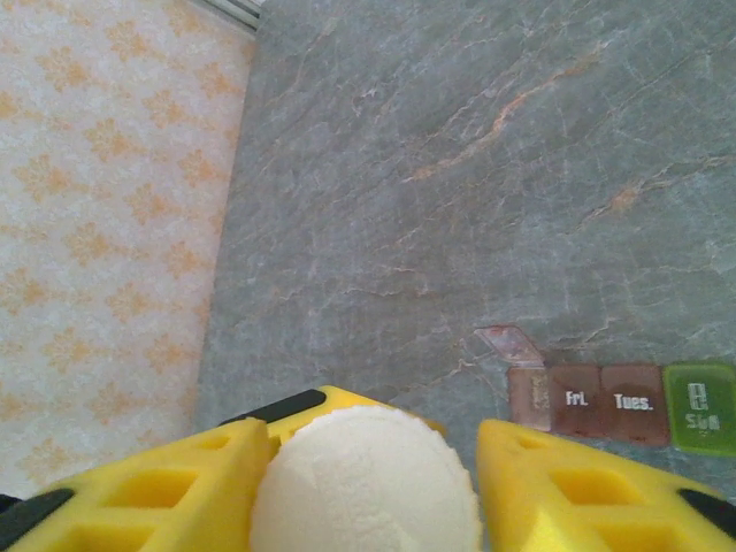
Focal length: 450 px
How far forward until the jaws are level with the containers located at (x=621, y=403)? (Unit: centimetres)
10.7 cm or so.

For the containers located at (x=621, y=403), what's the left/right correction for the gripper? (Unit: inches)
I'd say 5.0 in to the right.

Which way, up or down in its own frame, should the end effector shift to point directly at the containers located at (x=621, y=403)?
Shift down.

